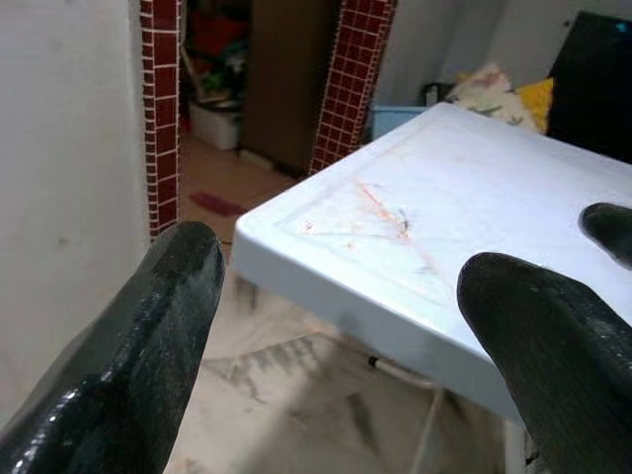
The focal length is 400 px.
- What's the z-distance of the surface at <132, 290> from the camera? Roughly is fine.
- 69mm
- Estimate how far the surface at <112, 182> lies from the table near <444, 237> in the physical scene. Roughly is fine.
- 551mm
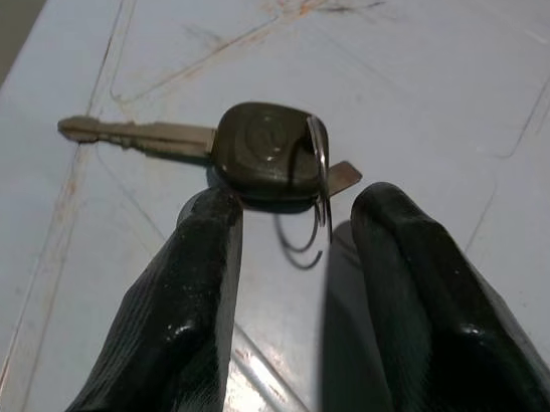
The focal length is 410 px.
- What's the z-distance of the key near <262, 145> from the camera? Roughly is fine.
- 113mm
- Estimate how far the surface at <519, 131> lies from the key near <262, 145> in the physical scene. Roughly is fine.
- 112mm
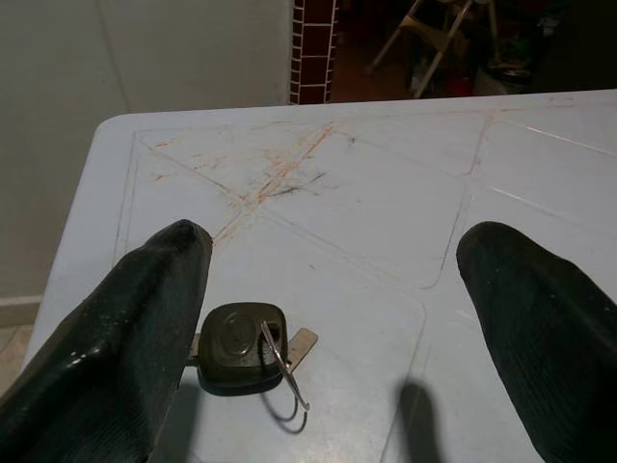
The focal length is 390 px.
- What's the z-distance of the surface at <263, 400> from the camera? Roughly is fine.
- 140mm
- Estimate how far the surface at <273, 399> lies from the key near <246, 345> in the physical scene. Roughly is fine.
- 22mm
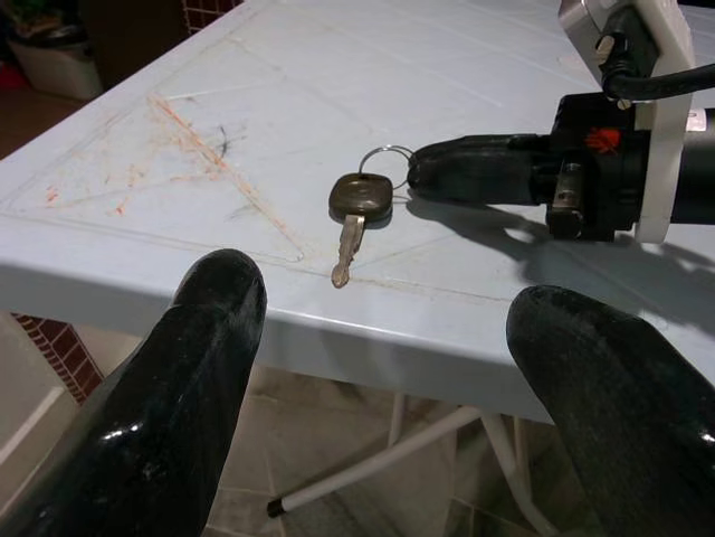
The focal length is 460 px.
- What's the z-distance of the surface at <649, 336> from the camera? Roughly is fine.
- 69mm
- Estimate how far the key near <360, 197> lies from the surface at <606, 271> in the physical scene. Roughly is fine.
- 129mm
